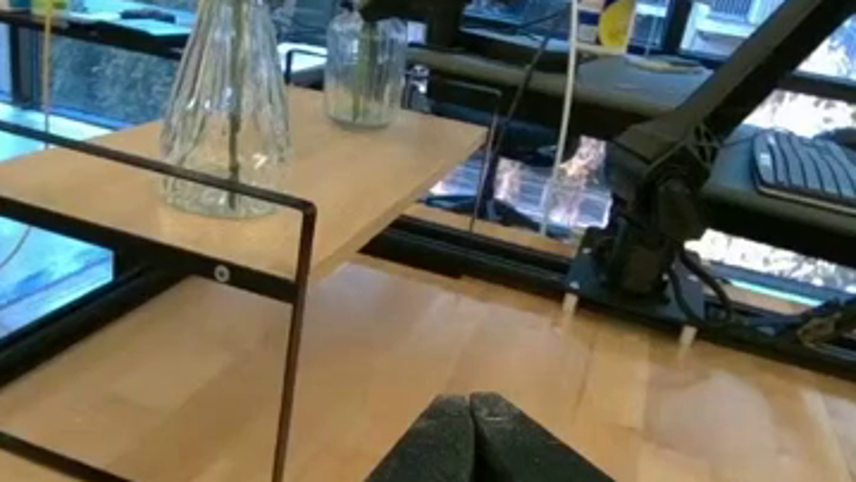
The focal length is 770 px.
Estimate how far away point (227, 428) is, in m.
0.472
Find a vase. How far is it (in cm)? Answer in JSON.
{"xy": [366, 44], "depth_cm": 57.6}
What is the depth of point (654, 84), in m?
1.092
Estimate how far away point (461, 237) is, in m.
0.792
